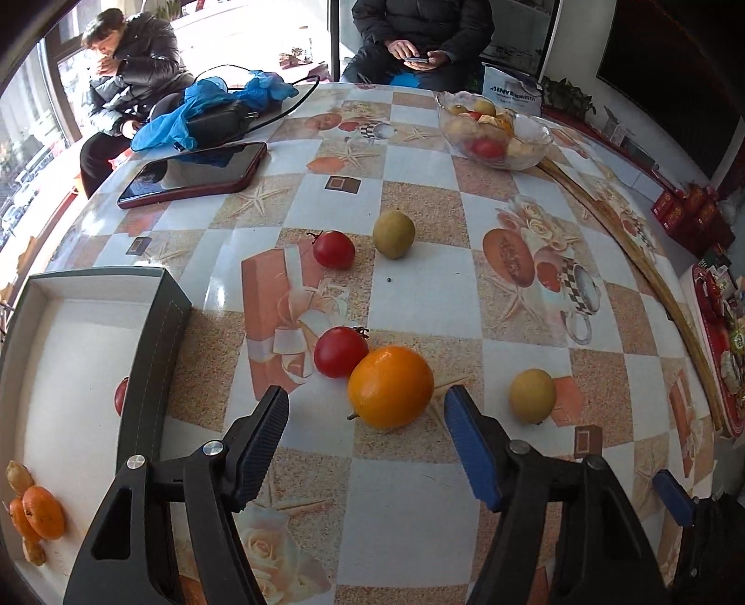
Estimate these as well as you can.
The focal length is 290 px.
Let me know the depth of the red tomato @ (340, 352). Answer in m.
About 0.123 m.
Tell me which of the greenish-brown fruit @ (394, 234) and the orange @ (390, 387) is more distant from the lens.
Probably the greenish-brown fruit.
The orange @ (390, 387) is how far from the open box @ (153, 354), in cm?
It comes to 11.4 cm.
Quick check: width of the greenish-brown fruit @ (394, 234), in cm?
Looks like 2.5 cm.
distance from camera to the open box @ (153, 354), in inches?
It's 4.4 in away.
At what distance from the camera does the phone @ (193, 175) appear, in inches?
I'd say 8.1 in.
